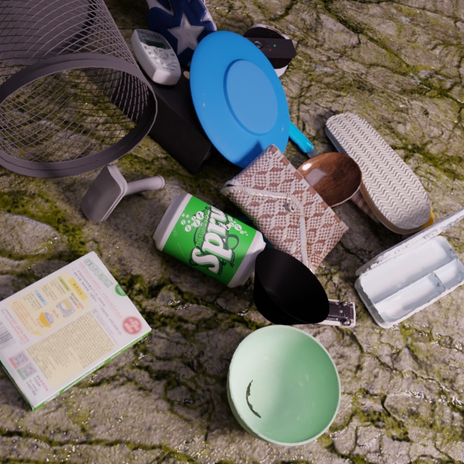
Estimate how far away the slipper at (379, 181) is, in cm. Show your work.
Edges: (325, 122), (422, 228)
Physical span parallel to the image plane ≈ 24.2 cm
Span in pixels = √((422 - 325)² + (228 - 122)²) = 144 px
Focal length ≈ 660 px
Distance = focal length × physical span / span in pixels = 660 × 24.2 / 144 = 110.9 cm
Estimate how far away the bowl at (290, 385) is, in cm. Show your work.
Edges: (282, 324), (282, 445)
Physical span parallel to the image plane ≈ 15.6 cm
Span in pixels = 445 - 324 = 121 px
Distance = focal length × physical span / span in pixels = 660 × 15.6 / 121 = 85.1 cm
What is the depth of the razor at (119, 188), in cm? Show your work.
Edges: (87, 218), (161, 176)
Physical span parallel to the image plane ≈ 12.1 cm
Span in pixels = √((161 - 87)² + (218 - 176)²) = 85 px
Distance = focal length × physical span / span in pixels = 660 × 12.1 / 85 = 94.0 cm
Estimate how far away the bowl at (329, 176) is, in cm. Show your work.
Edges: (311, 157), (348, 200)
Physical span parallel to the image plane ≈ 9.1 cm
Span in pixels = √((348 - 311)² + (200 - 157)²) = 57 px
Distance = focal length × physical span / span in pixels = 660 × 9.1 / 57 = 105.4 cm
